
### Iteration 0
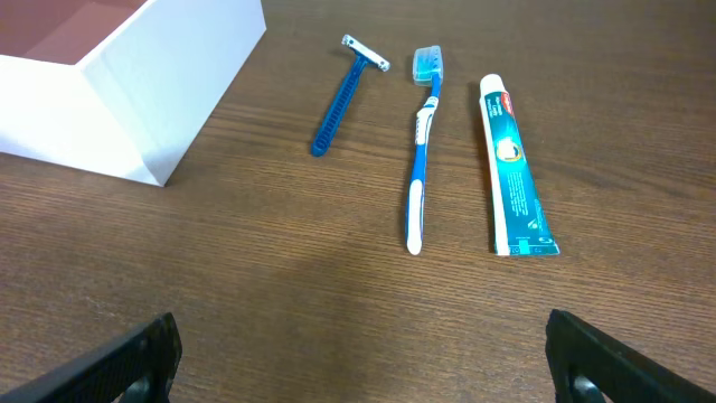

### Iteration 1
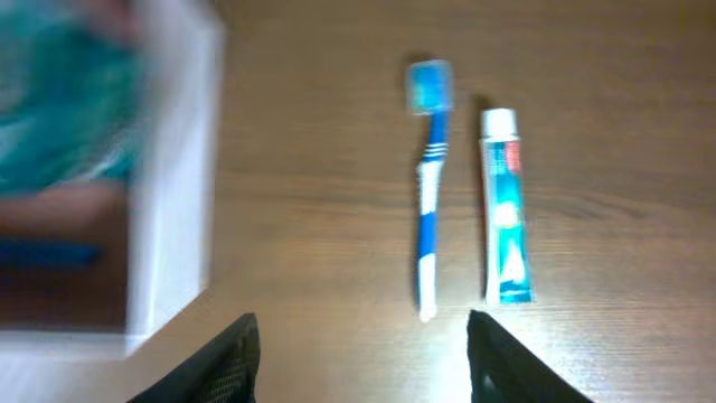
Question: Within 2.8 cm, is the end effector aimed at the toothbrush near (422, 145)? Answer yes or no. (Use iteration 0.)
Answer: No.

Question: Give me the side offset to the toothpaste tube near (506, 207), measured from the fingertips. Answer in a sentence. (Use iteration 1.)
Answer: Lining my fingers up with the toothpaste tube near (506, 207) takes a sideways move of 10.7 cm right.

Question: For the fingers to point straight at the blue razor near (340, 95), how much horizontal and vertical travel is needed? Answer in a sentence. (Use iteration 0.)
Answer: Along its own axes, the gripper should go toward the blue razor near (340, 95) by 1.2 cm left and 2.8 cm up.

